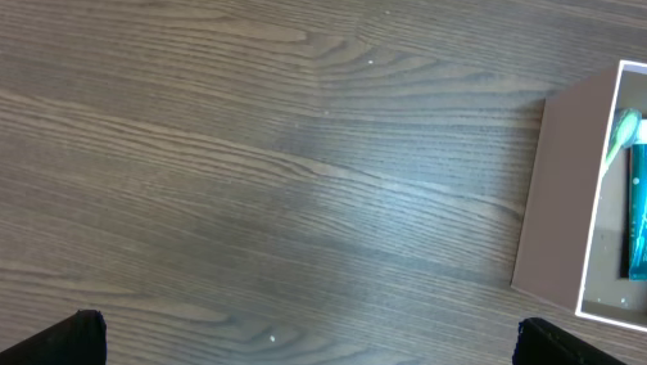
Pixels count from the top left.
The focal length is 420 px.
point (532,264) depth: 36.2 cm
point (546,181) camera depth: 37.0 cm
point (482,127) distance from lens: 40.4 cm
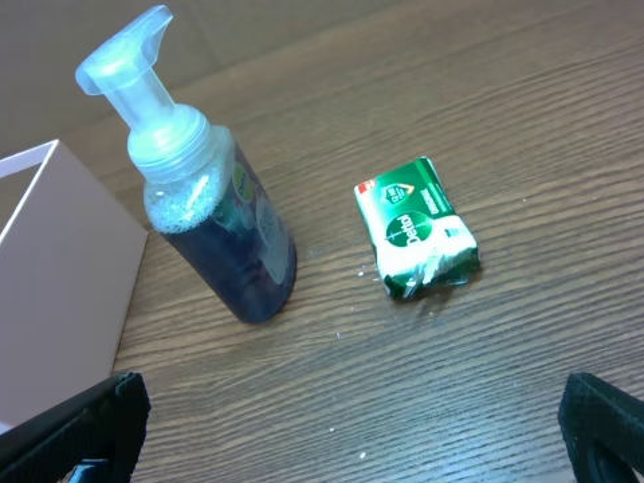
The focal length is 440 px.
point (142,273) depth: 35.3 cm
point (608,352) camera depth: 19.8 cm
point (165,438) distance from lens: 25.1 cm
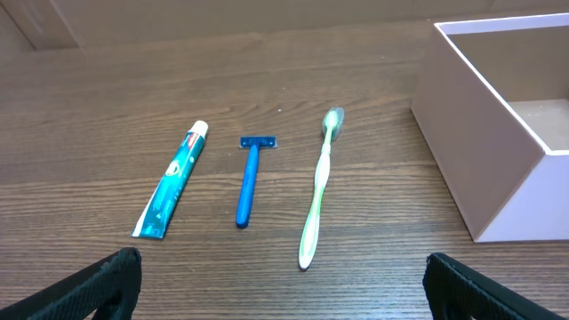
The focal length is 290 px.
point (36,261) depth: 25.3 cm
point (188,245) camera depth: 25.1 cm
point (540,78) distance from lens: 31.8 cm
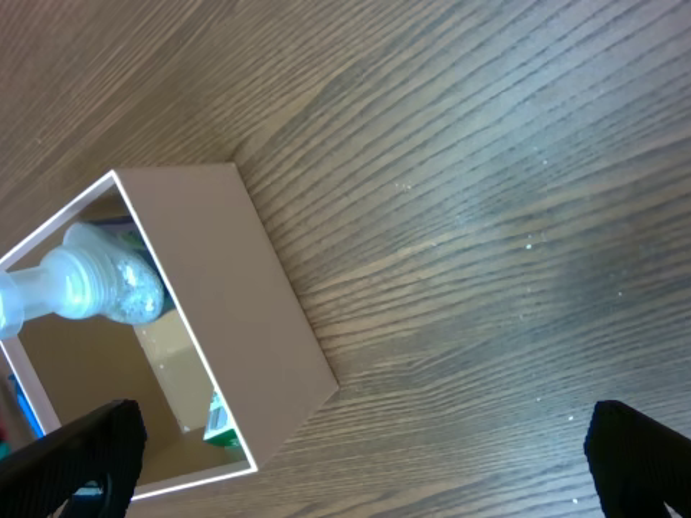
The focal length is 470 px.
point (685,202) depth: 23.2 cm
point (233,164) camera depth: 35.0 cm
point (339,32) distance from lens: 29.5 cm
